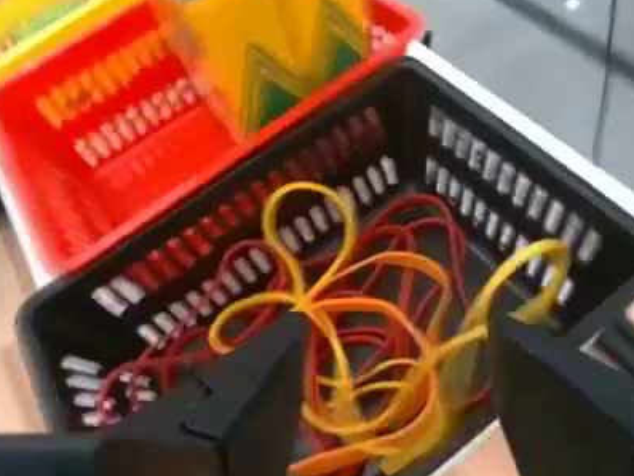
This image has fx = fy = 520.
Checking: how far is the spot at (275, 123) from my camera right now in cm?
17.4

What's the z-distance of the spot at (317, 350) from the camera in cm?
17.3

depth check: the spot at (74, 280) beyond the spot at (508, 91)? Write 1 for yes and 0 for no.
0

